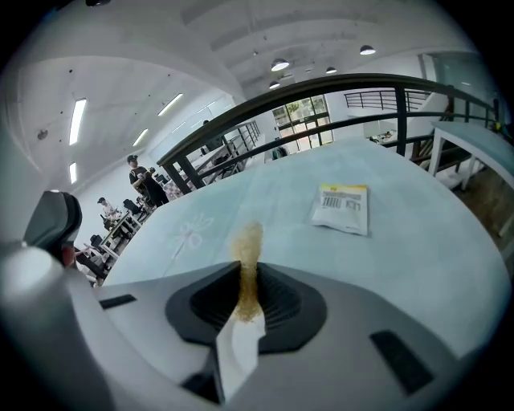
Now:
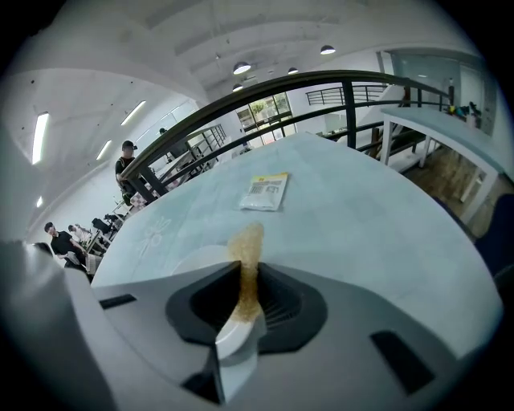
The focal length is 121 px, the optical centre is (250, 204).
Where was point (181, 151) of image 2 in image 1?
[216, 145]
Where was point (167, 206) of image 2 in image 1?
[206, 202]
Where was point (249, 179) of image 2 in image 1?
[316, 186]
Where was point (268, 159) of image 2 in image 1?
[332, 164]
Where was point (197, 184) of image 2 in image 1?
[243, 182]
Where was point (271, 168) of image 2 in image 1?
[341, 177]
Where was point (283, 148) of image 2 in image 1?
[345, 154]
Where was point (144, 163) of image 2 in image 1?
[181, 153]
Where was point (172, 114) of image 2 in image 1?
[208, 108]
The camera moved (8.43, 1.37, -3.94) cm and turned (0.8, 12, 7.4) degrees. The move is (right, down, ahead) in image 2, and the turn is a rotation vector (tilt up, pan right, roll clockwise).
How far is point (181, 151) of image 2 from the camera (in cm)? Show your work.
Match in image 1: (216, 145)
Lens distortion: too large to triangulate
Estimated depth ≈ 235.4 cm
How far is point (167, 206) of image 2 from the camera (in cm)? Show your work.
Match in image 1: (206, 202)
Lens distortion: too large to triangulate
Estimated depth ≈ 41.5 cm
